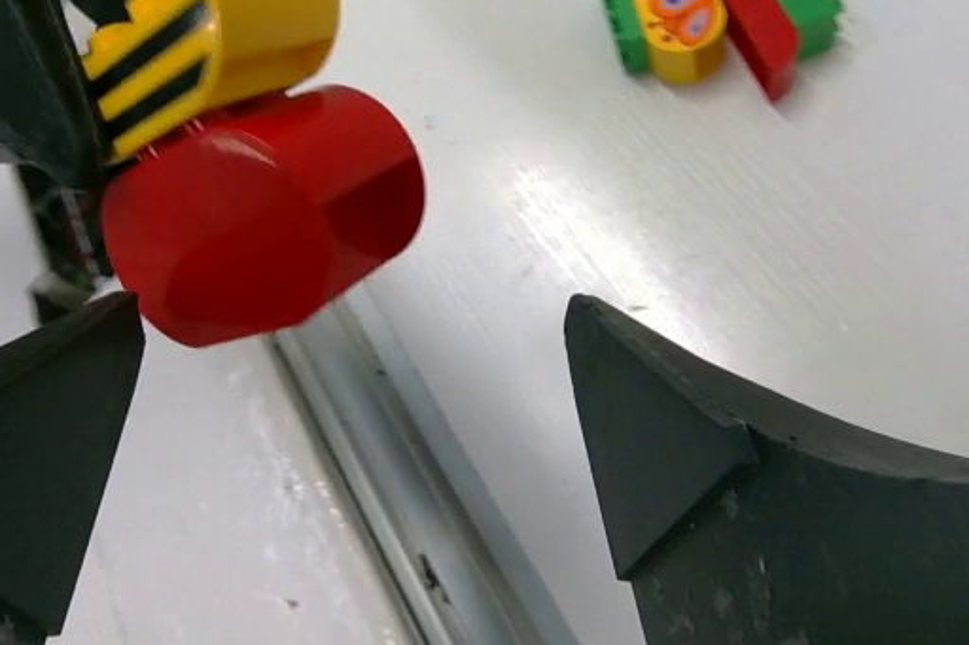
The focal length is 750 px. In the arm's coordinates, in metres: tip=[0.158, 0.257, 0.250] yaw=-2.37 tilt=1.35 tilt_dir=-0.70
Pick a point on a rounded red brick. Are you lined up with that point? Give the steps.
Rounded red brick: pixel (262, 214)
Going straight down, the gripper lands at: (351, 311)
Offset right in the image ≈ -0.001 m
Offset up in the image ≈ 0.008 m
Image right, in the arm's axes = (cos(yaw), sin(yaw)) = (cos(-2.37), sin(-2.37)) = (-0.717, -0.697)
Image up, in the arm's axes = (-sin(yaw), cos(yaw)) = (0.697, -0.717)
Move = offset right * image right + offset up * image up = -0.001 * (-0.717, -0.697) + 0.008 * (0.697, -0.717) = (0.006, -0.005) m
Goal = tip + move = (0.158, 0.257) + (0.006, -0.005) = (0.164, 0.252) m
Distance to move = sqrt(0.006^2 + (-0.005)^2) = 0.008 m
Lined up (within 0.02 m)? 0.008 < 0.02, so yes
